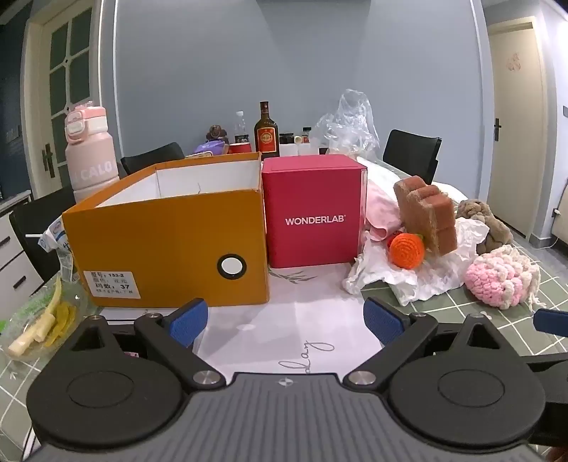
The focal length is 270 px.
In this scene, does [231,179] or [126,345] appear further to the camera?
[231,179]

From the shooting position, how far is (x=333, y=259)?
1.070 ft

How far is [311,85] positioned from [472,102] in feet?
3.173

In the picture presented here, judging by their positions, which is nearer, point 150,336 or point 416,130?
point 150,336

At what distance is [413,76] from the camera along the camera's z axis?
1.053 meters

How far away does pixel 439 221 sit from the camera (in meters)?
0.249

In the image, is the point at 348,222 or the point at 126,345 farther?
the point at 348,222

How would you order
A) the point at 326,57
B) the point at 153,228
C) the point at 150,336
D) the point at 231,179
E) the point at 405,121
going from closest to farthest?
the point at 150,336 → the point at 153,228 → the point at 231,179 → the point at 326,57 → the point at 405,121

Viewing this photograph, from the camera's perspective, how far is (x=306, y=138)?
3.721ft

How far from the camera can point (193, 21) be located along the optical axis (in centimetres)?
89.8

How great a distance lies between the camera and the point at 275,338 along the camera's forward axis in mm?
222

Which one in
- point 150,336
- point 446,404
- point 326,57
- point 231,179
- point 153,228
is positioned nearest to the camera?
point 446,404

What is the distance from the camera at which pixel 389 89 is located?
3.568 ft

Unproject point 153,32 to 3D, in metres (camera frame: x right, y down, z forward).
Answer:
(-0.654, -1.029, 0.902)

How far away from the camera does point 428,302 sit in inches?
9.56

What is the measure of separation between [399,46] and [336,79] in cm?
41.0

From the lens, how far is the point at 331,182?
0.927 feet

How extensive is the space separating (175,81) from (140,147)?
0.377 m

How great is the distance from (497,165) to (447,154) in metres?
1.758

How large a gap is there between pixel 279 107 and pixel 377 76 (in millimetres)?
511

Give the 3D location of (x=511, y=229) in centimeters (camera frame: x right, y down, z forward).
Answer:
(239.3, -10.8, 206.5)

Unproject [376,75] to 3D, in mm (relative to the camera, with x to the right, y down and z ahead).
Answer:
(442, -790, 1056)
